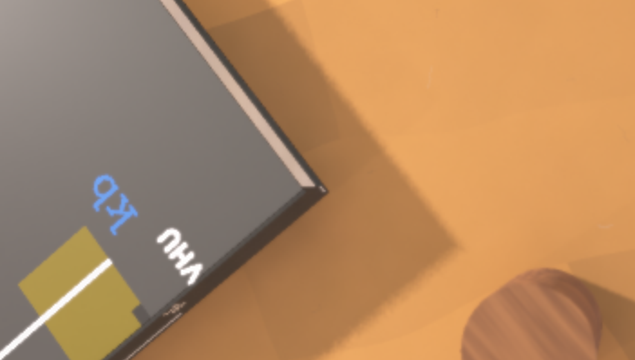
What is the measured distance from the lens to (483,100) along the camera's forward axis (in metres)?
0.226

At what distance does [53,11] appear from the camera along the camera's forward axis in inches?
9.97

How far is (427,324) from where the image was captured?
0.231 m

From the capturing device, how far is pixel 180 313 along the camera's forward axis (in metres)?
0.254

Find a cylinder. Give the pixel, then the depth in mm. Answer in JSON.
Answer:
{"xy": [532, 344], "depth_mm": 180}

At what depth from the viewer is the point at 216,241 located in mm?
234

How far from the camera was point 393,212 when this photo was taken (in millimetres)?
235

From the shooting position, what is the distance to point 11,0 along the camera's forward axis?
0.258m

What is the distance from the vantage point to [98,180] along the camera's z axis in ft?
0.811
